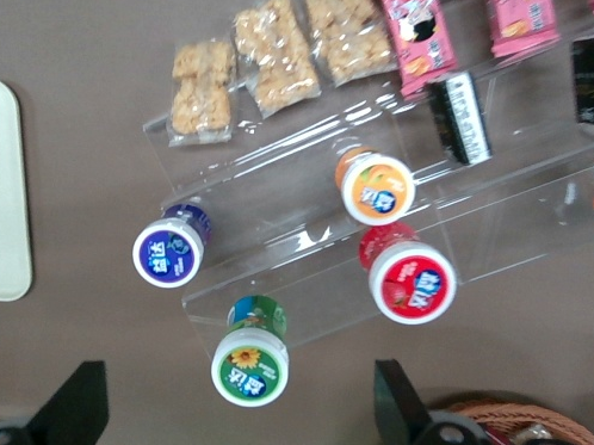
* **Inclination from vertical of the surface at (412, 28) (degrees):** 87
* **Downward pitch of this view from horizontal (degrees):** 76
